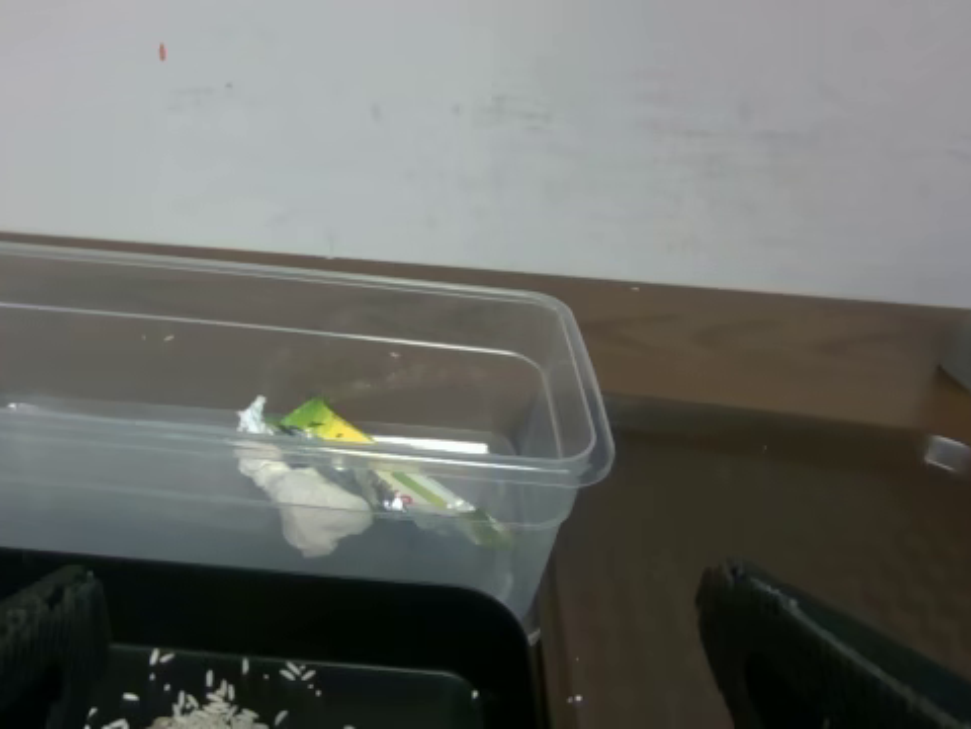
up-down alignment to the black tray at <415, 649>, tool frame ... down 14.2 cm
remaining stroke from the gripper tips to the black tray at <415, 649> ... 11.3 cm
